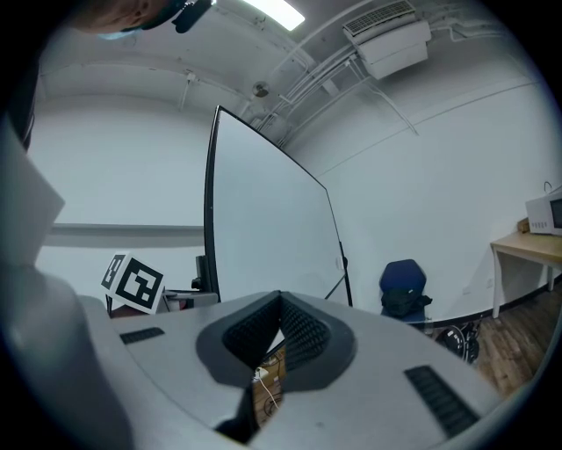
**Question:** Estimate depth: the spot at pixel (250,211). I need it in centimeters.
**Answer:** About 41.1 cm

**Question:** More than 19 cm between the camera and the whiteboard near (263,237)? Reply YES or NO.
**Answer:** YES

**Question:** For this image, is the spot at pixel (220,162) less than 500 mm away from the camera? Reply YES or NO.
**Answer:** YES

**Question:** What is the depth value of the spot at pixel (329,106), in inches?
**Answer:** About 64.3 in

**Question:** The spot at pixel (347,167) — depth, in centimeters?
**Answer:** About 155.8 cm

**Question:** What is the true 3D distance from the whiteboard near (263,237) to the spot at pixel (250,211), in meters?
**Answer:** About 0.096 m

